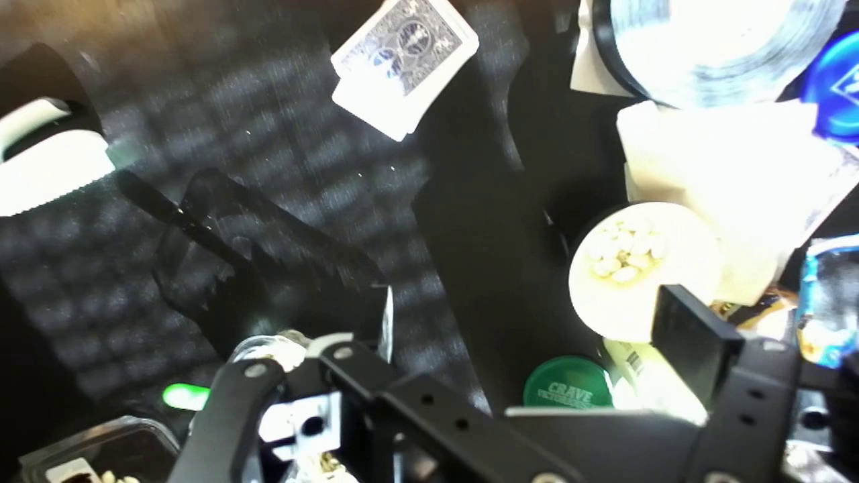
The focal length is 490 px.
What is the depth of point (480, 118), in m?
0.399
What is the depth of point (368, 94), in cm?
39.3
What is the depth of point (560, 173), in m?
0.412
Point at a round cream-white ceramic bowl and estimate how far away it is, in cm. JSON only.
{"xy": [634, 298], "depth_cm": 41.1}
